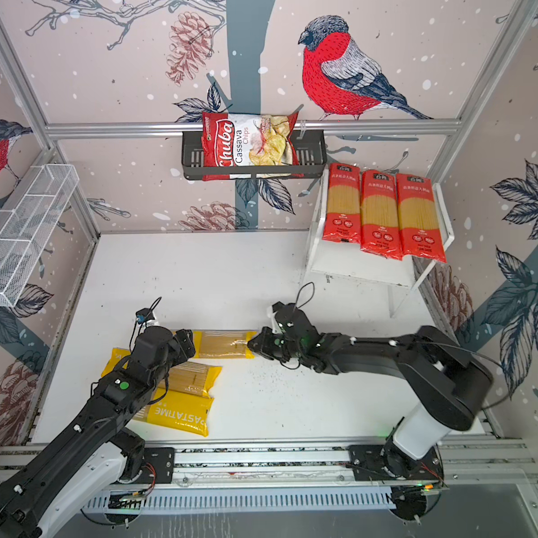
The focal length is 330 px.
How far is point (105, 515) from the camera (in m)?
0.693
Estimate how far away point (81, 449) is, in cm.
48.5
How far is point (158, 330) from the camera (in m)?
0.652
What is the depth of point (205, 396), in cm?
84.0
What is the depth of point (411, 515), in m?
0.684
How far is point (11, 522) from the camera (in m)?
0.398
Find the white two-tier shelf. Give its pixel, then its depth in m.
(402, 276), 0.901 m
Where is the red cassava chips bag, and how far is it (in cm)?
(227, 139), 88.5 cm
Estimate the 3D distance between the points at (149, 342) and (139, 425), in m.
0.331
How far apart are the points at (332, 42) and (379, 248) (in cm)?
53.6
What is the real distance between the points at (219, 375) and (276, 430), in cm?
19.4
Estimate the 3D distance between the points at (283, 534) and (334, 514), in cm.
11.7
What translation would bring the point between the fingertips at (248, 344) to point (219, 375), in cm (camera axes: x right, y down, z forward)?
-7.9, 8.1, -1.7
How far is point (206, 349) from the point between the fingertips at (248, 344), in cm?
11.9
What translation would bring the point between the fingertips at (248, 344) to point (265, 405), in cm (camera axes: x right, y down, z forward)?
4.0, 14.3, -5.3
